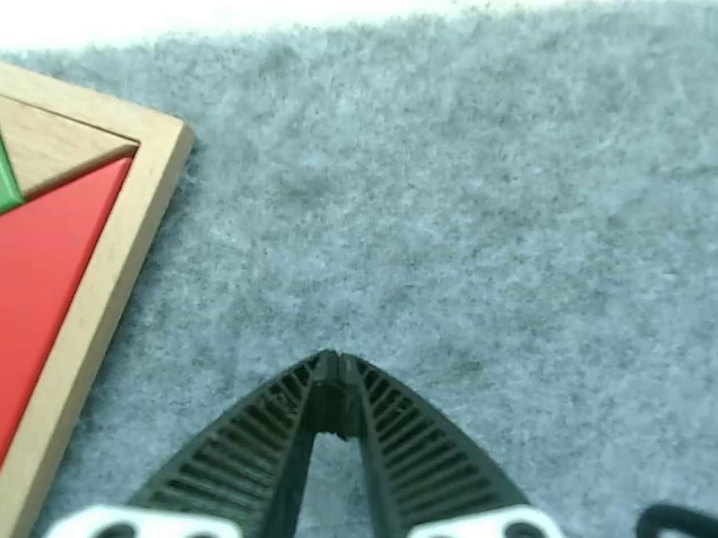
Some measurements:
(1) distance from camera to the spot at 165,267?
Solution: The camera is 0.145 m from the spot at 165,267.
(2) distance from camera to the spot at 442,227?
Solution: The camera is 0.141 m from the spot at 442,227.
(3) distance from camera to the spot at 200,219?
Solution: The camera is 0.146 m from the spot at 200,219.
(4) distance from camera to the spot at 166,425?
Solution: The camera is 0.138 m from the spot at 166,425.
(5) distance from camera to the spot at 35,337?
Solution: The camera is 0.134 m from the spot at 35,337.
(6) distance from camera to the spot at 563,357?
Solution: The camera is 0.134 m from the spot at 563,357.
